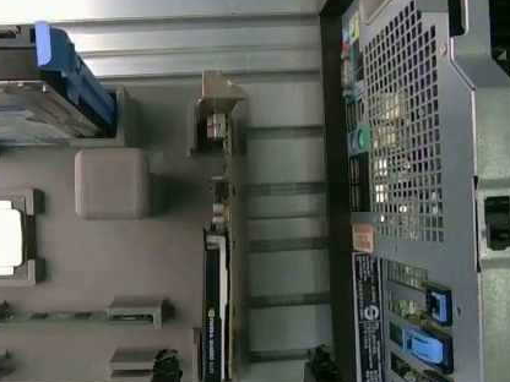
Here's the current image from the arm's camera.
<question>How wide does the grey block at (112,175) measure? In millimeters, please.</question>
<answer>~30 mm</answer>
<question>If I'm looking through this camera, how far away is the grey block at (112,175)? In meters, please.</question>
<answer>~0.194 m</answer>
